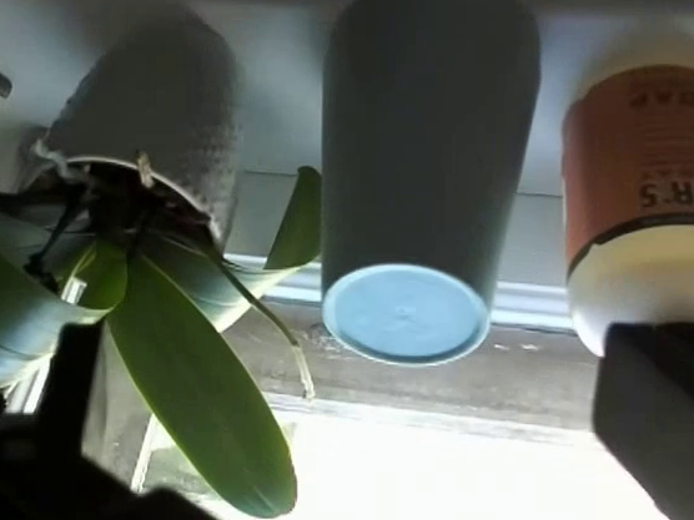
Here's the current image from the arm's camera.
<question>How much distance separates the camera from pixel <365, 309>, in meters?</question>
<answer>0.31 m</answer>
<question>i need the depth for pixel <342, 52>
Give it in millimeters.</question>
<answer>374 mm</answer>
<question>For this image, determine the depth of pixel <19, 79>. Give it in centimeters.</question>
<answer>44 cm</answer>
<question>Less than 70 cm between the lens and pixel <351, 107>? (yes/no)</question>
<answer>Yes</answer>
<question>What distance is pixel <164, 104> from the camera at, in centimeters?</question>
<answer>36 cm</answer>
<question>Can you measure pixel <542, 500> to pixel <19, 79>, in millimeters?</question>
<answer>363 mm</answer>
